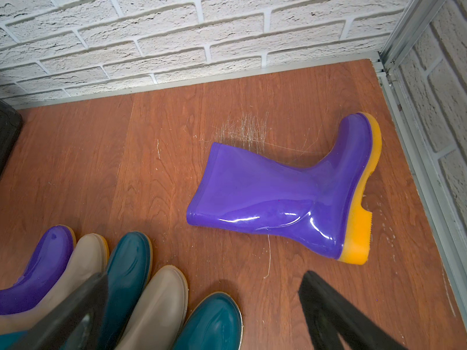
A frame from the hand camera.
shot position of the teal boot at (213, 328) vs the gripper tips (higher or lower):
lower
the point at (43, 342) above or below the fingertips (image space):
below
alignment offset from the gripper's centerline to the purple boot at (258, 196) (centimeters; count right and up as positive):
8.8, -9.3
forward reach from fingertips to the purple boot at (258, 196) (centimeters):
21.6
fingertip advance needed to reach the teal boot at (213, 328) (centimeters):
10.0
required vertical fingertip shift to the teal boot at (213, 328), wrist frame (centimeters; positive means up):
-23.5
